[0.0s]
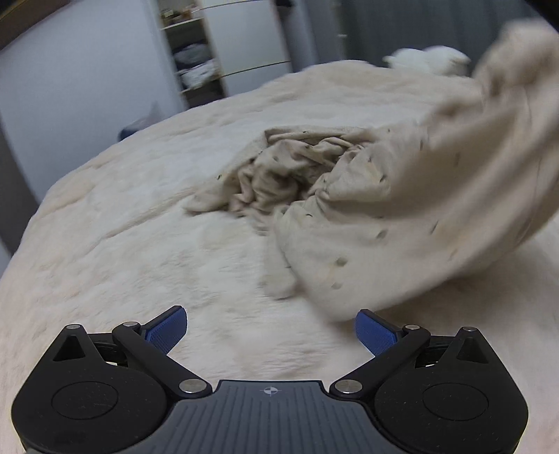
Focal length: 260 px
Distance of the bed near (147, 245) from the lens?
about 380 millimeters
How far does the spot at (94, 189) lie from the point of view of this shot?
about 692 millimeters
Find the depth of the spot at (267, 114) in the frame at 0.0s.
about 935 millimeters
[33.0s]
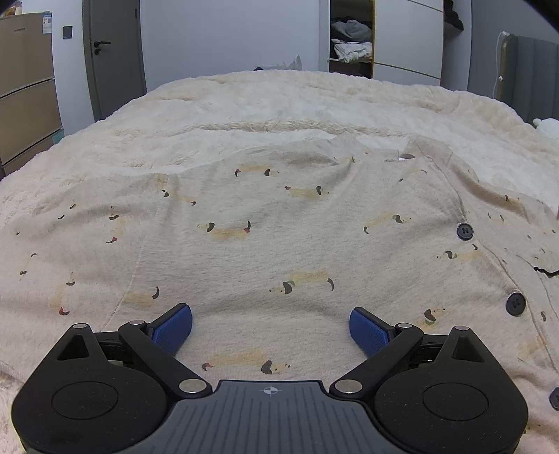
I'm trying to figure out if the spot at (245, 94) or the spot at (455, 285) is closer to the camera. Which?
the spot at (455, 285)
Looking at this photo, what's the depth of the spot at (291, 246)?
about 169 millimeters
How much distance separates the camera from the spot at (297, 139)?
about 353 millimeters
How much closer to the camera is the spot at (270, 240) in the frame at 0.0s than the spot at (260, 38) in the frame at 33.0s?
1462 millimeters
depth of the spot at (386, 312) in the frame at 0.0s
about 185 millimeters
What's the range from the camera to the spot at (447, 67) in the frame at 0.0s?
about 711 millimeters
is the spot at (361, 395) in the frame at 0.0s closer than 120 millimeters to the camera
yes
